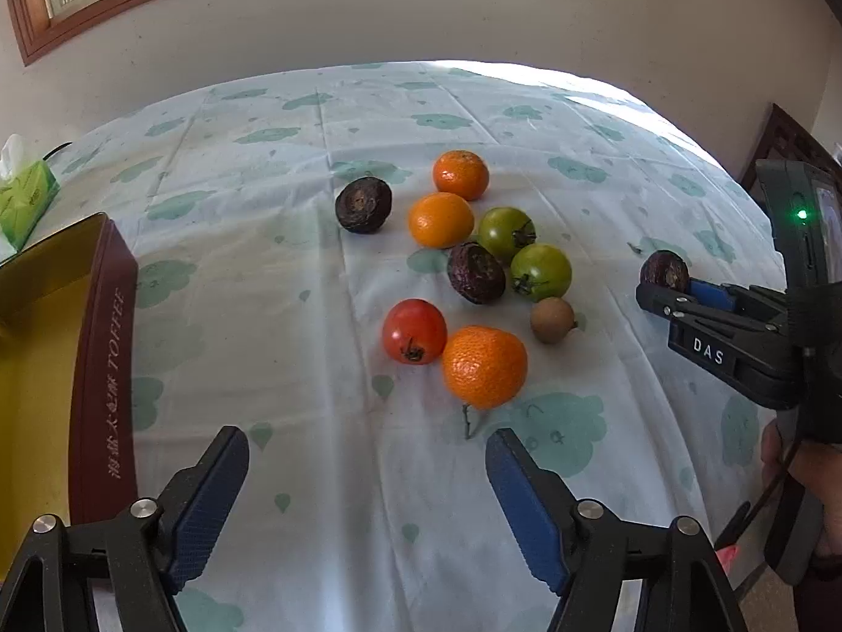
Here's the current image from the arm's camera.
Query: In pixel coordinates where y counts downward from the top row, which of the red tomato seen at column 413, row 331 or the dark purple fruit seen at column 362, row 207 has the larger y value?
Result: The red tomato.
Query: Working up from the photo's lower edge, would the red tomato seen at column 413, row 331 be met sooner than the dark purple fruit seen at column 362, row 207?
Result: Yes.
